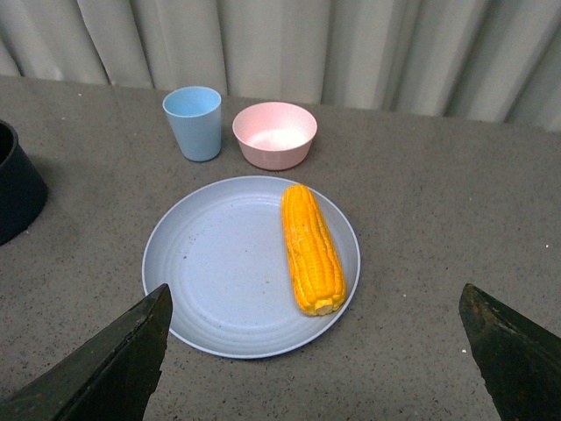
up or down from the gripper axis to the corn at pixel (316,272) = down
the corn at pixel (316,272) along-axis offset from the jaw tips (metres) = 0.179
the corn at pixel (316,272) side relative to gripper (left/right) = right
